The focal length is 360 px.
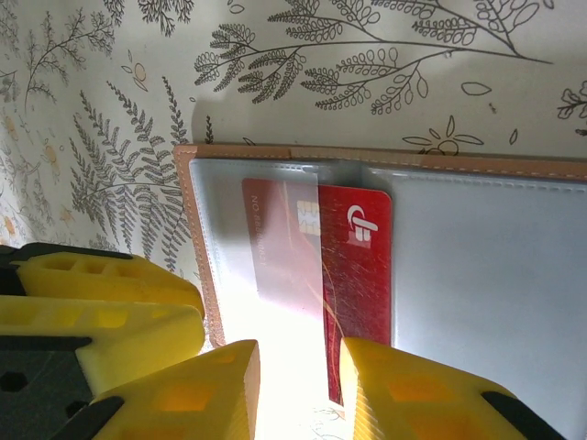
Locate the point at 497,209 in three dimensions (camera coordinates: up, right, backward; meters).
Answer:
(0.002, 0.048, -0.084)

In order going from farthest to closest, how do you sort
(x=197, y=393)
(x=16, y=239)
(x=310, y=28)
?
(x=16, y=239) → (x=310, y=28) → (x=197, y=393)

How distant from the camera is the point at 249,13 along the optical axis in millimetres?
113

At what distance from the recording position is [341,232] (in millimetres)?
108

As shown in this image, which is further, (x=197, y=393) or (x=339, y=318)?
(x=339, y=318)

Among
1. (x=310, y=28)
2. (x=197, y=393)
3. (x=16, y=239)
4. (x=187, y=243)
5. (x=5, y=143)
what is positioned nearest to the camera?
(x=197, y=393)

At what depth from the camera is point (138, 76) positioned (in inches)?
6.10

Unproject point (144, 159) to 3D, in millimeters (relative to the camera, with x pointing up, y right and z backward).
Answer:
(30, -74, -174)

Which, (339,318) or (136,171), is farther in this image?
(136,171)

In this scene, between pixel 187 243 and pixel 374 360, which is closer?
pixel 374 360

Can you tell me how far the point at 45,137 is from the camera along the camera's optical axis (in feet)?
0.758

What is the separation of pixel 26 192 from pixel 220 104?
0.805 ft

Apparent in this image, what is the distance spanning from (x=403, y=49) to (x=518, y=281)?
0.064 m

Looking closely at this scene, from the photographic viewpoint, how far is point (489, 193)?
0.084 meters

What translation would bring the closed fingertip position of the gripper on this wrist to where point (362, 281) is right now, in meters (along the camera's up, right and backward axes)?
(0.016, 0.019, -0.017)

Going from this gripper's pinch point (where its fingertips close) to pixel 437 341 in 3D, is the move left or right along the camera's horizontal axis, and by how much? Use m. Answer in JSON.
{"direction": "right", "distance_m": 0.039}

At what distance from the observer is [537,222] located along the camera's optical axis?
80 mm

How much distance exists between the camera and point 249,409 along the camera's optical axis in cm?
7.8

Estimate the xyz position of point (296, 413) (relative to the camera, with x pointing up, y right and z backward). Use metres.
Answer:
(-0.094, 0.000, -0.173)

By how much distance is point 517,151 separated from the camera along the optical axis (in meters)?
0.084

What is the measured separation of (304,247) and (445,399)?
6.6 centimetres

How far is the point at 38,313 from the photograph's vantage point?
10.2 cm

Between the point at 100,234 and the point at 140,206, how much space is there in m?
0.063

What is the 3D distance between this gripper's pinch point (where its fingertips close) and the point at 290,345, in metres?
0.057

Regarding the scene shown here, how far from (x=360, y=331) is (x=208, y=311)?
8.9cm

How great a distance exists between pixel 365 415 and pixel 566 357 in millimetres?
54

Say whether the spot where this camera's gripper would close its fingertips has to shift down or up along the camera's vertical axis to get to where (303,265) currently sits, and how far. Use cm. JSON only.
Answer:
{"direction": "up", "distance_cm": 2.0}
